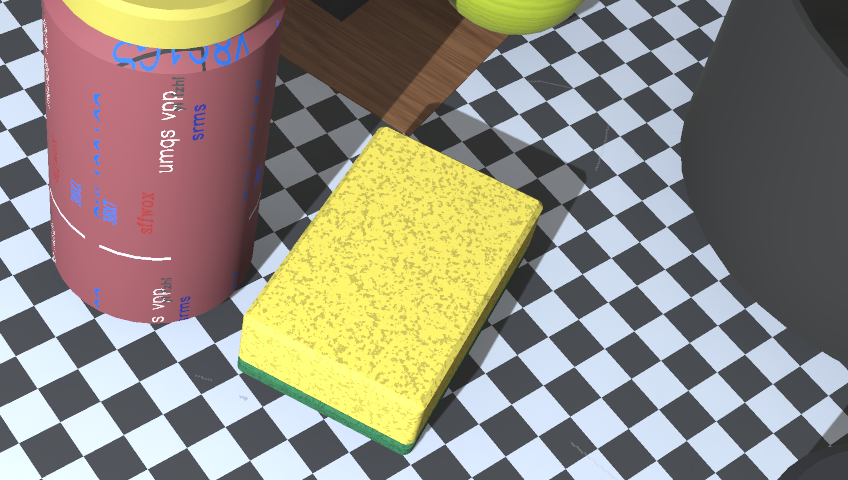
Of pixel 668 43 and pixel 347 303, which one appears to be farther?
pixel 668 43

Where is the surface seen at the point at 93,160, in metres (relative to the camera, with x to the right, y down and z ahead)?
(-0.099, -0.024, 0.457)

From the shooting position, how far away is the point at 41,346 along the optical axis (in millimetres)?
513

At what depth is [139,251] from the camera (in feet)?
1.594

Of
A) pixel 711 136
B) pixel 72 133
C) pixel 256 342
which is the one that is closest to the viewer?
pixel 72 133

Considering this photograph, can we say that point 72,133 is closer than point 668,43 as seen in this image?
Yes

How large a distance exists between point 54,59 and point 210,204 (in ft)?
0.223

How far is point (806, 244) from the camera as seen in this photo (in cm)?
54.0

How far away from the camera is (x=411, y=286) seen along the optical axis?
51.5 centimetres

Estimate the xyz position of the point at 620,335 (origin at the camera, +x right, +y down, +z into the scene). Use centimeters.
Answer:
(7.2, 3.5, 55.6)

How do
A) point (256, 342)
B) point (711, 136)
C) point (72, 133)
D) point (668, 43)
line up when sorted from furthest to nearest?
point (668, 43)
point (711, 136)
point (256, 342)
point (72, 133)

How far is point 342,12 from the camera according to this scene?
622 mm

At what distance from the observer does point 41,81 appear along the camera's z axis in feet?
1.911

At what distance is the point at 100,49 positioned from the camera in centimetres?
42.1

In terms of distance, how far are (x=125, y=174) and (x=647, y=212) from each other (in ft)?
0.733

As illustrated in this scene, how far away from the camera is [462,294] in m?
0.516

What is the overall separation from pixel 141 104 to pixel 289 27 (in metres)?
0.197

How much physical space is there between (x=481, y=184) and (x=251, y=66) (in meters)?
0.134

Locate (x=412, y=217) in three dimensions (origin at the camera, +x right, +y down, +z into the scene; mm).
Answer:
(-4, -8, 533)

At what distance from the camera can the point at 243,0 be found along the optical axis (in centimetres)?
41.7

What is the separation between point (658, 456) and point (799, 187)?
0.105m

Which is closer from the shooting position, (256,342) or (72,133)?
(72,133)

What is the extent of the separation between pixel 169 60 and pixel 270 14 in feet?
0.114
